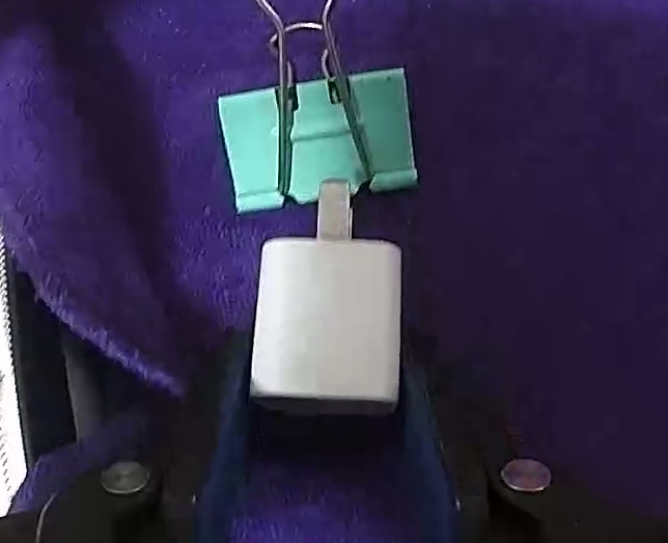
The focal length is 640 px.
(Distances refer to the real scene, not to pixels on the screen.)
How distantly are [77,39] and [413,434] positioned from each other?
118 mm

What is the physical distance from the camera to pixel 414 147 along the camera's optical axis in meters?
0.147

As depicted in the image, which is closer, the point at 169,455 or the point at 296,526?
the point at 169,455

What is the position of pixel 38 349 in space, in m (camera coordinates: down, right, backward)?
(0.015, -0.053, -0.106)

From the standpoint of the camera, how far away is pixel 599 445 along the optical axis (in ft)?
0.403

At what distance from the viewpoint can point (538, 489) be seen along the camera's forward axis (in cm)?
7.9

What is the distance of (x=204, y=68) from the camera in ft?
0.506

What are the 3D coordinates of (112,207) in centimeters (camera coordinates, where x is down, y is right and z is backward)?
(-1.3, -4.7, -12.9)

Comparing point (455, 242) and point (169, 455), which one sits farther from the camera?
point (455, 242)

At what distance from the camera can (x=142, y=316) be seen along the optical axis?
11.9 cm

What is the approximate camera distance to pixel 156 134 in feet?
0.486

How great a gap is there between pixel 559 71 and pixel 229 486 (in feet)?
0.419

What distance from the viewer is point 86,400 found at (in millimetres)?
109

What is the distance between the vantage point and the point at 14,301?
0.353ft

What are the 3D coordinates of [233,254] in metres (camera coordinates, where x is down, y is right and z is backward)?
(-0.003, -0.022, -0.140)

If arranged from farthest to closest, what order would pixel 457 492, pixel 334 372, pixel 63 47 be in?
pixel 63 47
pixel 334 372
pixel 457 492

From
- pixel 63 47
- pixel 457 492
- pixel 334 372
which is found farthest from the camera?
pixel 63 47

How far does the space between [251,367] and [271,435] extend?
0.075ft

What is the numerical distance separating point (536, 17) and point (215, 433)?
0.446ft

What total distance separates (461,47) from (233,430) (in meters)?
0.113

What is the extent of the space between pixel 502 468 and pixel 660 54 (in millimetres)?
130

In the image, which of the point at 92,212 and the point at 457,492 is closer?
the point at 457,492

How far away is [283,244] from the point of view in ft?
0.370
